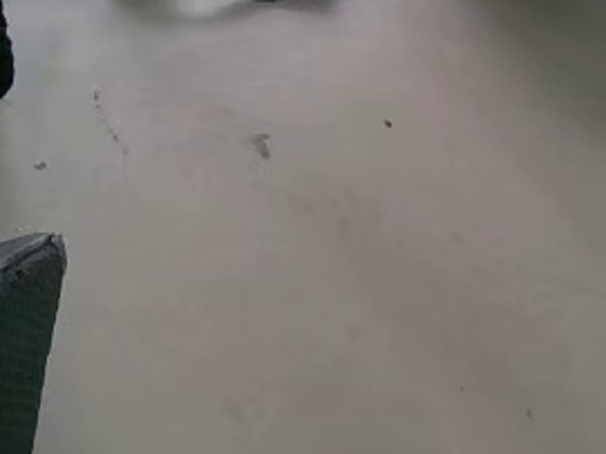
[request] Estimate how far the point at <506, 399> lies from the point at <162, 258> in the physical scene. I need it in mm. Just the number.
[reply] 71
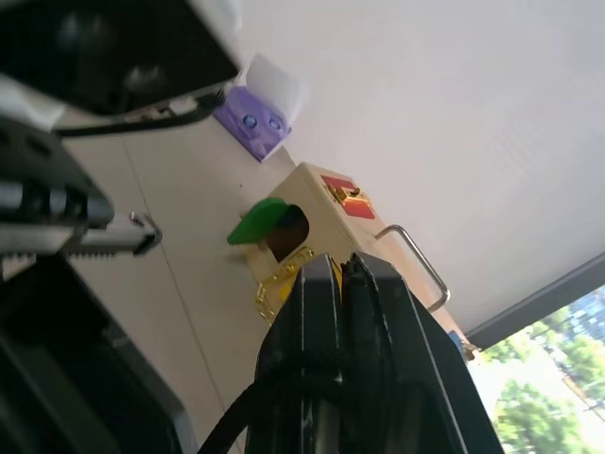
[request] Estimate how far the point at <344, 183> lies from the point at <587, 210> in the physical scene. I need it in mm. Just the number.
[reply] 701
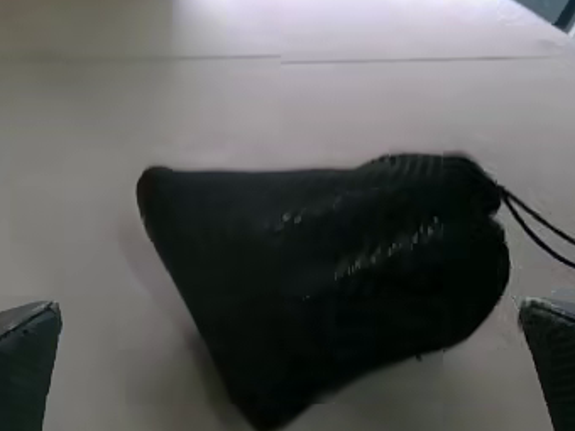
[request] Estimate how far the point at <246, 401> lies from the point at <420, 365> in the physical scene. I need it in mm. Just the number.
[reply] 71
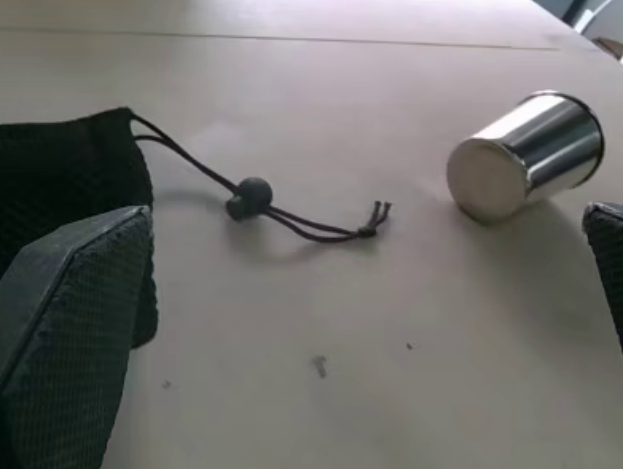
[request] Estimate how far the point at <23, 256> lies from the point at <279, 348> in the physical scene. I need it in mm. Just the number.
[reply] 133
